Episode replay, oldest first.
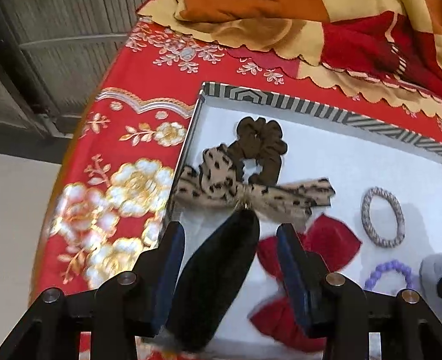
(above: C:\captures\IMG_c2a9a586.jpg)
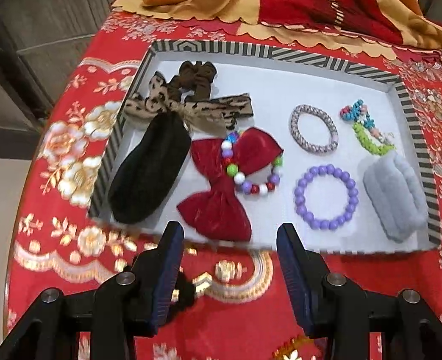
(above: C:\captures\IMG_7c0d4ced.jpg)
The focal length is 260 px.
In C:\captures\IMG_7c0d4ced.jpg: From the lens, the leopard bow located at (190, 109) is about 26.0 cm away.
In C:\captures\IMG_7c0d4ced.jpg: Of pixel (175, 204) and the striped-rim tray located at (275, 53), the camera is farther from the striped-rim tray located at (275, 53).
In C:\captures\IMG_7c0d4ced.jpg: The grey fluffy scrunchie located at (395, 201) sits 20.2 cm from the camera.
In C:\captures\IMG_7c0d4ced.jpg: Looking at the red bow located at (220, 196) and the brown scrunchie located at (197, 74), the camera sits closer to the red bow.
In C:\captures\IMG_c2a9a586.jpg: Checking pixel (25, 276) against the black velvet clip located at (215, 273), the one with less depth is the black velvet clip located at (215, 273).
